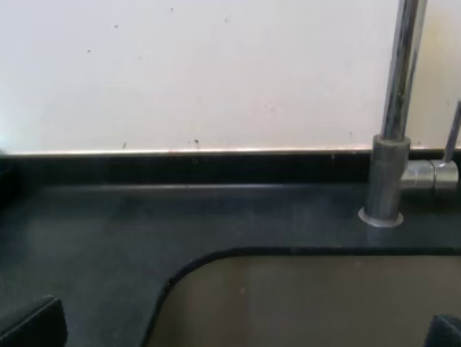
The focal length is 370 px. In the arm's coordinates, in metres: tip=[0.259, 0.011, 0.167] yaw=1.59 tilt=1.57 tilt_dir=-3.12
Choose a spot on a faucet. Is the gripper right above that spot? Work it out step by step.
Faucet: at (399, 174)
Spot straight below the gripper: below the picture
Offset right in the picture: about 0.147 m
Offset up in the picture: about 0.281 m
Picture right, in the arm's axes = (cos(yaw), sin(yaw)) = (cos(1.59), sin(1.59)) = (-0.019, 1.000)
Picture up, in the arm's axes = (-sin(yaw), cos(yaw)) = (-1.000, -0.019)
Move = offset right * picture right + offset up * picture up = 0.147 * (-0.019, 1.000) + 0.281 * (-1.000, -0.019) = (-0.284, 0.142) m
Goal = tip + move = (0.259, 0.011) + (-0.284, 0.142) = (-0.025, 0.153) m
Length of the move = sqrt((-0.284)^2 + 0.142^2) = 0.318 m
Lined up (within 0.02 m)? 0.318 >= 0.02, so no
